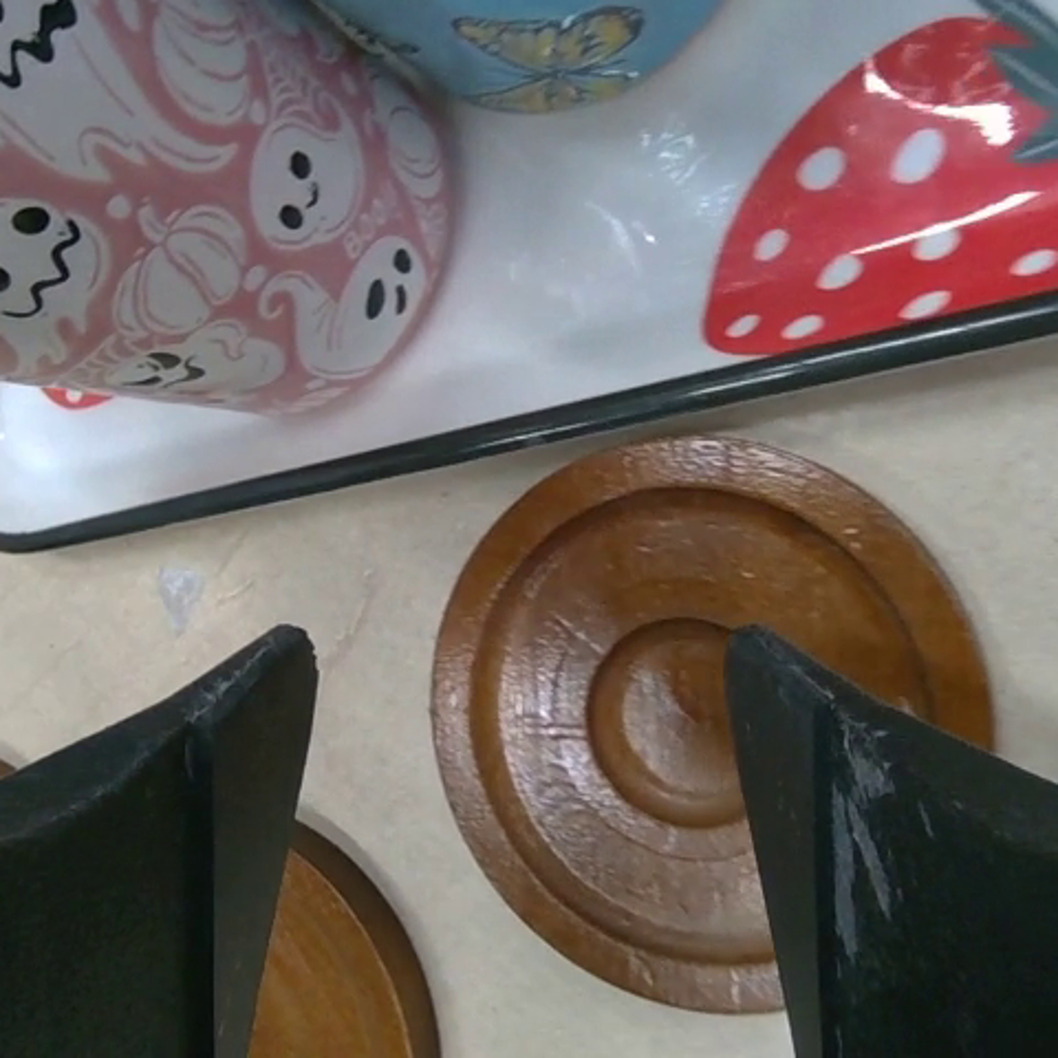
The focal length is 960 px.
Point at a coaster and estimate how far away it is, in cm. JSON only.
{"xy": [688, 538], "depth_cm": 18.2}
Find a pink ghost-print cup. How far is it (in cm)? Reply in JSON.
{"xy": [47, 192], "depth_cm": 12.3}
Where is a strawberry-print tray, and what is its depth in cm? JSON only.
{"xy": [911, 181], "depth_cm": 16.7}
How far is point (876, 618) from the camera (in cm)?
16.8
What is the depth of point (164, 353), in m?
0.162
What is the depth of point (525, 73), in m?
0.174
